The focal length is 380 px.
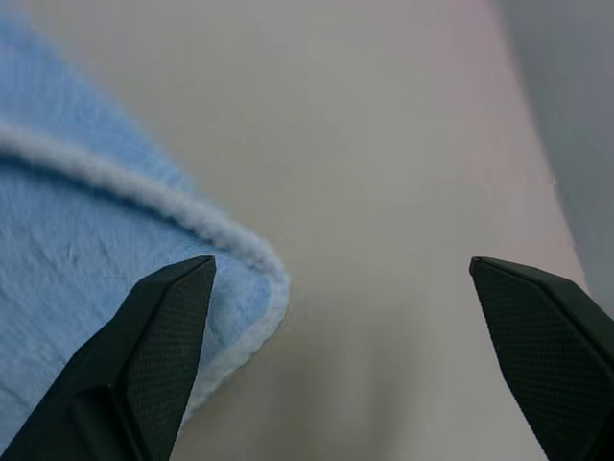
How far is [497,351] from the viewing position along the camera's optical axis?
0.303ft

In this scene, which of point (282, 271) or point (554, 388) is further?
point (282, 271)

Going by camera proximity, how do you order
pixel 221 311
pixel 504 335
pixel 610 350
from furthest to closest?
1. pixel 221 311
2. pixel 504 335
3. pixel 610 350

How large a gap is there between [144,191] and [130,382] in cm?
6.5

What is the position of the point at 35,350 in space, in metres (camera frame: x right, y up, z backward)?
(-0.064, -0.029, -0.090)

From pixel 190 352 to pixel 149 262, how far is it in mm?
35

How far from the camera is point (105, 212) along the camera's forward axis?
4.07 inches

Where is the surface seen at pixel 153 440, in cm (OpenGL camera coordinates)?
(-2.6, -3.7, -6.5)

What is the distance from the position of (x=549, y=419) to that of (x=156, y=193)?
0.360 feet

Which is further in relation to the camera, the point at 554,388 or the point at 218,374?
the point at 218,374

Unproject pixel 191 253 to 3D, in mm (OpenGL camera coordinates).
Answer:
(-34, -7, -117)

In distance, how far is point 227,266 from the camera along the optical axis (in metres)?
0.124

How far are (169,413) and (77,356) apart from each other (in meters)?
0.021

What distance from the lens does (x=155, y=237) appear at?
111 mm

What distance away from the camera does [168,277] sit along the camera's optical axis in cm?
7.9

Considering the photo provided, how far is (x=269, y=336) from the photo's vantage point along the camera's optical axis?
0.410 ft

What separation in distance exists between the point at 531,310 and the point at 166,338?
71 mm

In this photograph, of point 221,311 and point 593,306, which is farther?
point 221,311

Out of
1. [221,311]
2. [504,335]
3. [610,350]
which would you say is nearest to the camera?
[610,350]

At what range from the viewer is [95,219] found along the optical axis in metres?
0.102

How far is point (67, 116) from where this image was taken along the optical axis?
0.103m

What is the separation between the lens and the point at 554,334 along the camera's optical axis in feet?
0.221

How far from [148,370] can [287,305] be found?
0.075 metres
